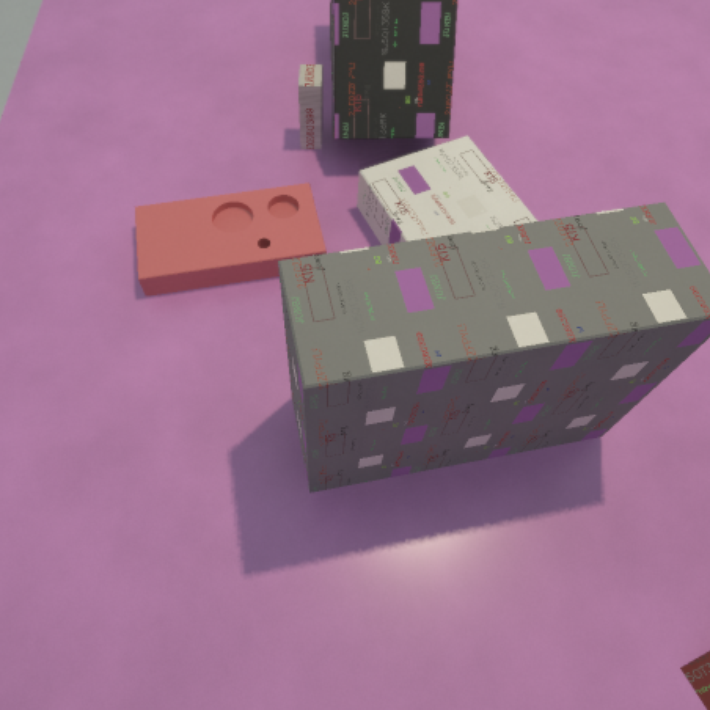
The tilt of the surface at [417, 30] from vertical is 39°.
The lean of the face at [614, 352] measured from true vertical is 0°.
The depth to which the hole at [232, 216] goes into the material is 0.5 centimetres.
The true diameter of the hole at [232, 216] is 2.5 centimetres.
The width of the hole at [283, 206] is 1.9 centimetres.
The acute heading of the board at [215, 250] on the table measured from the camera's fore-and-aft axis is 73°.
